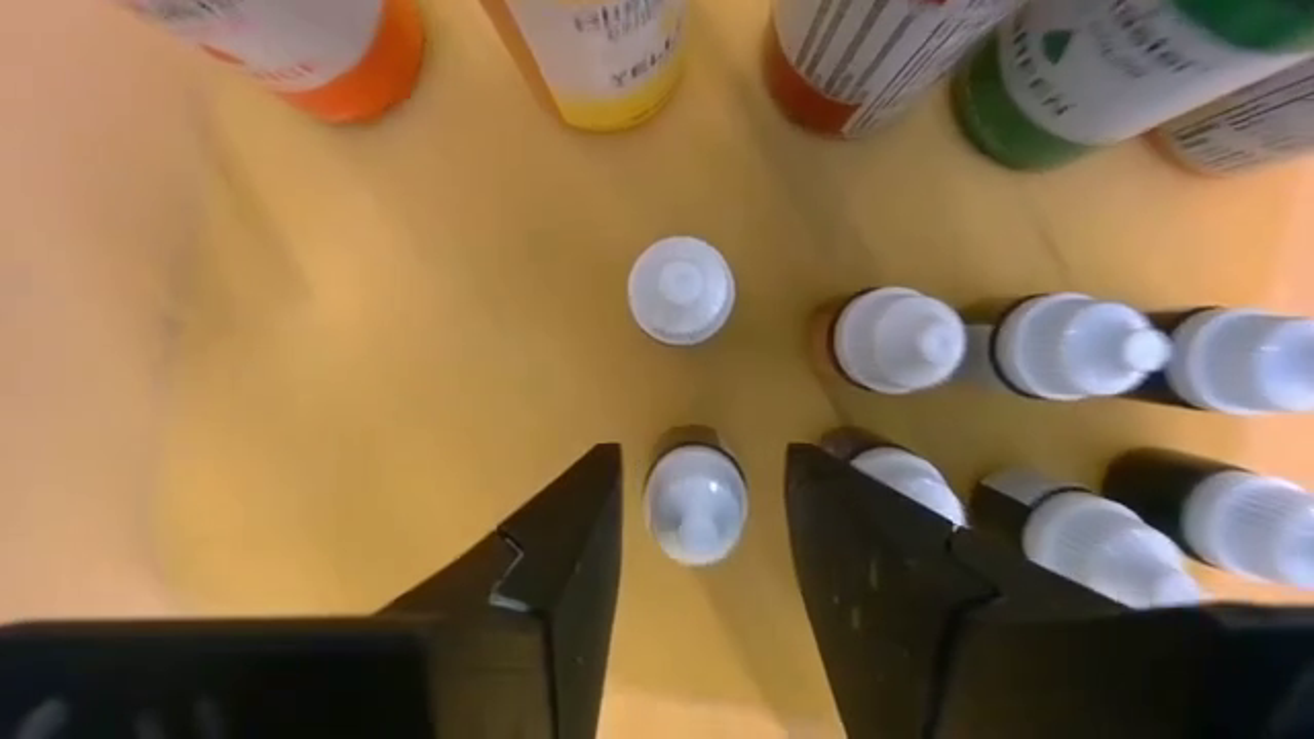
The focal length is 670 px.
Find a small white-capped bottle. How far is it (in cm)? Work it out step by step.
Location: (694, 499)
Endpoints: (645, 496), (746, 496)
Apparent size = 746 − 645 = 101 px
Actual size ≈ 1.7 cm
Depth = focal length × actual size / apparent size = 670 × 1.7 / 101 = 11.3 cm
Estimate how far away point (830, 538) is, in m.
0.092
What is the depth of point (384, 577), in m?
0.148
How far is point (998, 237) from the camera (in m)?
0.140
